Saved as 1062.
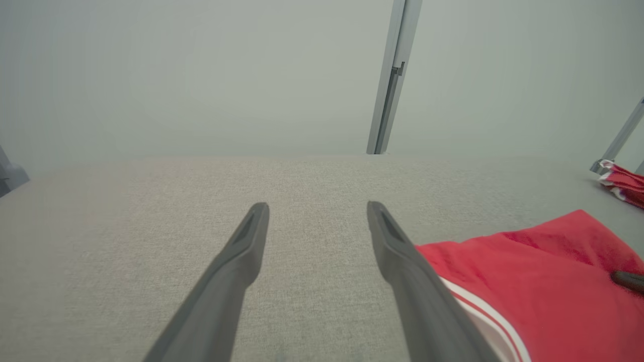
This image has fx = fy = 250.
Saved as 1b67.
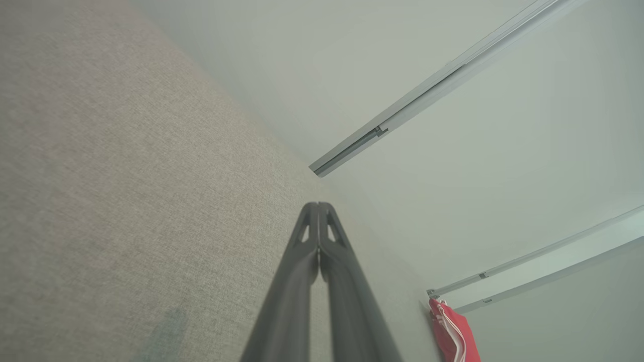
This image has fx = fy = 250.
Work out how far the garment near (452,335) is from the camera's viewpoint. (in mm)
462 mm
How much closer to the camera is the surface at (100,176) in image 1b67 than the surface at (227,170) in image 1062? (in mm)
212 mm
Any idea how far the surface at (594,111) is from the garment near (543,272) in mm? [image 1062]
1021 mm
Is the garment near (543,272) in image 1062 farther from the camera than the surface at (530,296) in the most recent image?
No
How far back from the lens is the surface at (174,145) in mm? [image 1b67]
214 mm
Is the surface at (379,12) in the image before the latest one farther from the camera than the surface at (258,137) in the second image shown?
Yes
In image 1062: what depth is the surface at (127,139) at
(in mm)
572 mm
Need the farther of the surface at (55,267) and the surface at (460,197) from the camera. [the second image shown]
The surface at (460,197)
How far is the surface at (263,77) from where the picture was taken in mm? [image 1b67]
584 mm
